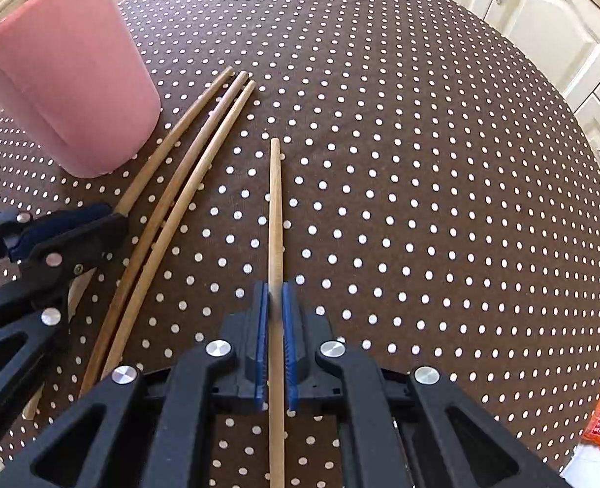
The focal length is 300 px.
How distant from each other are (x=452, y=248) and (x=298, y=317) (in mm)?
90

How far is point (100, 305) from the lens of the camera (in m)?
0.125

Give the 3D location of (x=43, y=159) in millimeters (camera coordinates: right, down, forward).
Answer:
(-176, -55, 149)

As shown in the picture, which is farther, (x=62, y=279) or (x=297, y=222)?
(x=297, y=222)

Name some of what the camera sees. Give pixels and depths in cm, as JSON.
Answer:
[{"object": "separate chopstick", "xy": [274, 207], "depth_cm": 13.6}]

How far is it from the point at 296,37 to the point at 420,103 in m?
0.098

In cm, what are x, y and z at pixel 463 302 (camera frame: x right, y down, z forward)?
(7.9, 2.9, 13.0)

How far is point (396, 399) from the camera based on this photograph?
0.217ft

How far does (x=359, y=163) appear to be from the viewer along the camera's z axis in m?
0.150

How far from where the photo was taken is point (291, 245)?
137mm

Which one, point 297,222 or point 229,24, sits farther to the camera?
point 229,24

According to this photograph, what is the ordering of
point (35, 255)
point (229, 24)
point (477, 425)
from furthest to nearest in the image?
point (229, 24), point (35, 255), point (477, 425)

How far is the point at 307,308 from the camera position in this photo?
0.129 meters

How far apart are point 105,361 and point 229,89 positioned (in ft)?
0.535

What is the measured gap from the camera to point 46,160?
148mm

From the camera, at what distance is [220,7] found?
19.3 cm

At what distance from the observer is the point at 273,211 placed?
0.136 metres

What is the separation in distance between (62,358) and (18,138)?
0.594 ft
